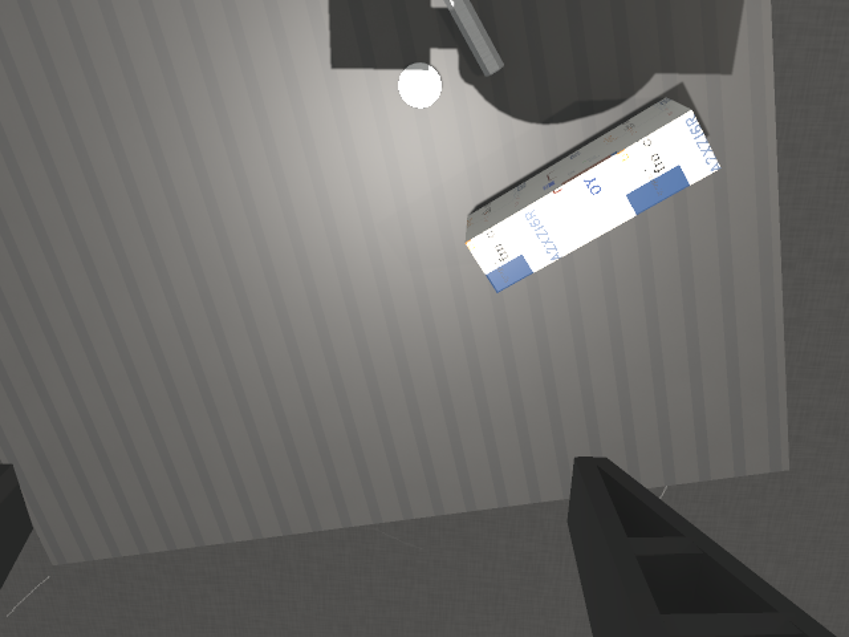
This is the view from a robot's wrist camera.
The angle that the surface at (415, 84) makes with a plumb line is 90 deg.
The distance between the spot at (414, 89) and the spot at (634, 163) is 4 inches.
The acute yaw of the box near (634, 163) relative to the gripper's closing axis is 32 deg.
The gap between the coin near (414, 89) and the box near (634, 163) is 2 inches.
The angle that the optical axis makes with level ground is 67 deg.
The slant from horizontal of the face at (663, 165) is 0 deg.
